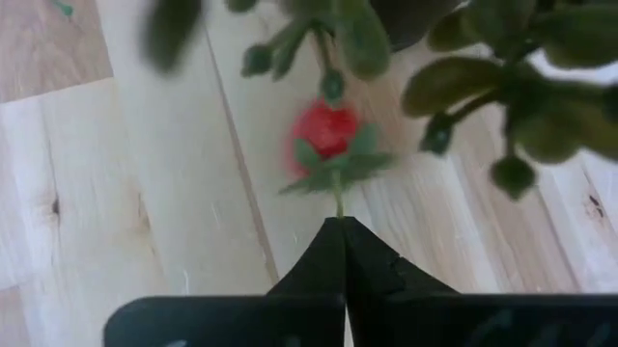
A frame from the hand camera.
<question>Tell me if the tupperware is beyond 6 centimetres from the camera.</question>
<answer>I can't see the tupperware here.</answer>
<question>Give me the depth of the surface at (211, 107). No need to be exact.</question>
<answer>The surface at (211, 107) sits about 14 centimetres away.</answer>
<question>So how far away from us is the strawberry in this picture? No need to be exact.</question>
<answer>13 centimetres from the camera.</answer>
